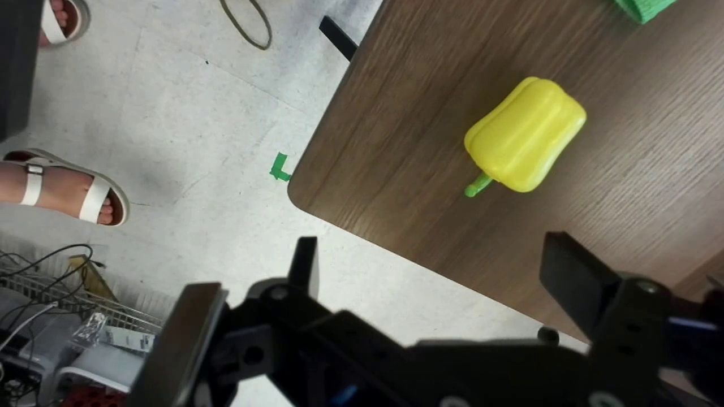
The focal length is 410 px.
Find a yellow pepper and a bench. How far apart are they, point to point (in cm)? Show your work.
Yellow pepper: pixel (525, 136), depth: about 21.8 cm
Bench: pixel (391, 164), depth: about 28.0 cm
Difference in the image plane: about 6.7 cm
Depth difference = 28.0 - 21.8 = 6.2 cm
Straight-line distance = sqrt(difference in the image plane^2 + depth difference^2) = sqrt(6.7^2 + 6.2^2) = 9.1 cm
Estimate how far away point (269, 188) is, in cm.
115.5
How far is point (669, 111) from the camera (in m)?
0.248
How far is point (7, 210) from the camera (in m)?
1.253
